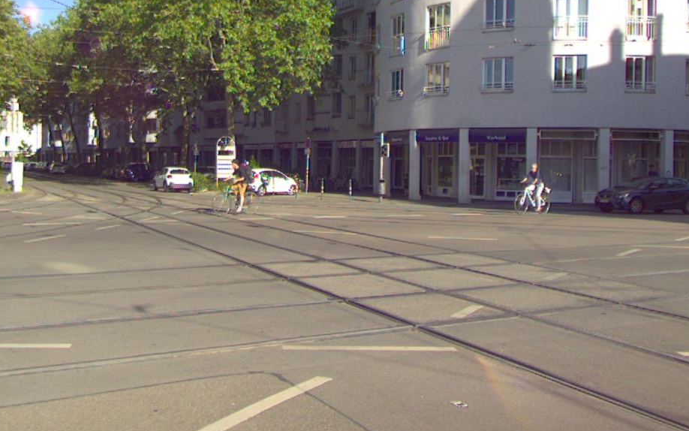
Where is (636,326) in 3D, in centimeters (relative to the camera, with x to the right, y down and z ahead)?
(313, 114, 868)

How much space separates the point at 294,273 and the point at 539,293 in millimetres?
3648

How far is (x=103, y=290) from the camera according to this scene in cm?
1004

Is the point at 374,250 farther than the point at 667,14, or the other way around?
the point at 667,14

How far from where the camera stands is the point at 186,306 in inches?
359

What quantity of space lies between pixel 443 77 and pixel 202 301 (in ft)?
93.8

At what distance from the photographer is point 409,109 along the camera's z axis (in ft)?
124

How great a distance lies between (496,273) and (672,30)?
27.6 meters

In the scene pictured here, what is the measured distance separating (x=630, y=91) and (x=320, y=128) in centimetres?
2740

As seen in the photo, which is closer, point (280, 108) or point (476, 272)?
point (476, 272)

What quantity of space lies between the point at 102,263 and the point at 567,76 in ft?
88.7

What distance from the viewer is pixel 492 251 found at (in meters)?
14.9

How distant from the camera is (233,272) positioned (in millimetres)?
11593

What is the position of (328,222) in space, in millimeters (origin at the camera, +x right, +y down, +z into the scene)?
(-486, 174, 20328)

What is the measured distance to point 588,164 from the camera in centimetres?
3817

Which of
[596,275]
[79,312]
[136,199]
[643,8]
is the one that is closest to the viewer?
[79,312]

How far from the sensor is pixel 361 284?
35.8 feet

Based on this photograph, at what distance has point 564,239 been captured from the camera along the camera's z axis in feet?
56.1

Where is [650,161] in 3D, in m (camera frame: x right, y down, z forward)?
(14.70, -2.64, 38.22)

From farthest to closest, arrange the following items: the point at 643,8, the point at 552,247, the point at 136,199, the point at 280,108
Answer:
1. the point at 280,108
2. the point at 643,8
3. the point at 136,199
4. the point at 552,247

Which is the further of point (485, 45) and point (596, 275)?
point (485, 45)

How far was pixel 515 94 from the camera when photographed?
3475cm

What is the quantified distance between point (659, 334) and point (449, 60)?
28991mm
